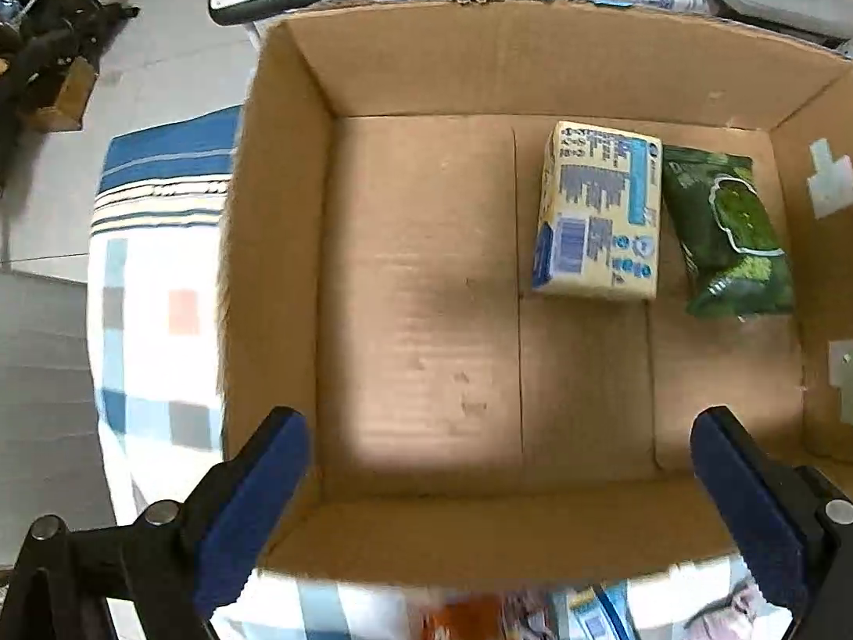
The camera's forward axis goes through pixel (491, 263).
### Locate the green Deeyeo packet in 3D relative to the camera. Output x, y, z in centimetres, where the axes are x right, y down, z forward.
(12.4, -0.4, 22.8)

